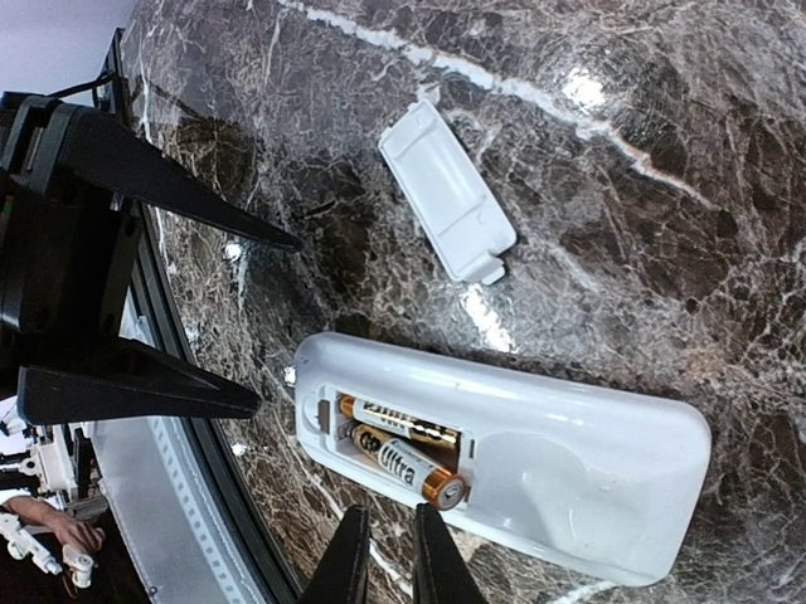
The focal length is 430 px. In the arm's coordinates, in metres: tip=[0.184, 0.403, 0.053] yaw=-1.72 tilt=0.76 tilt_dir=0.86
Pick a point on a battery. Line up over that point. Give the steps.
Battery: pixel (443, 487)
Spot straight below the gripper: (421, 502)
Offset right in the image: about 0.005 m
Offset up in the image: about 0.006 m
Image right, in the arm's axes = (cos(yaw), sin(yaw)) = (cos(-1.72), sin(-1.72)) = (-0.149, -0.989)
Image up, in the arm's axes = (-sin(yaw), cos(yaw)) = (0.989, -0.149)
Move = offset right * image right + offset up * image up = 0.005 * (-0.149, -0.989) + 0.006 * (0.989, -0.149) = (0.005, -0.006) m
New position = tip + move = (0.184, 0.403) + (0.005, -0.006) = (0.189, 0.397) m
Distance to move = sqrt(0.005^2 + (-0.006)^2) = 0.008 m
Already lined up (within 0.02 m)? 0.008 < 0.02, so yes
